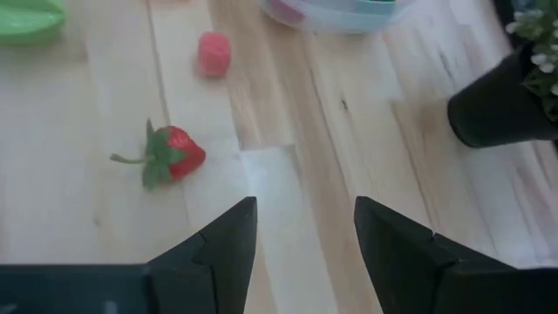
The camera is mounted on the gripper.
Cutting away the image from the bottom up, is the plant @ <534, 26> gone before the small strawberry @ <175, 156>? Format: JSON
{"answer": "no"}
If this photo were printed on clear film and viewed from the back, would the small strawberry @ <175, 156> be on the left or right of the plant? Format: JSON
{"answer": "right"}
Drawing a vertical divider line midway between the plant and the small strawberry @ <175, 156>, which side of it is the plant on, right or left? Format: JSON
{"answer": "right"}
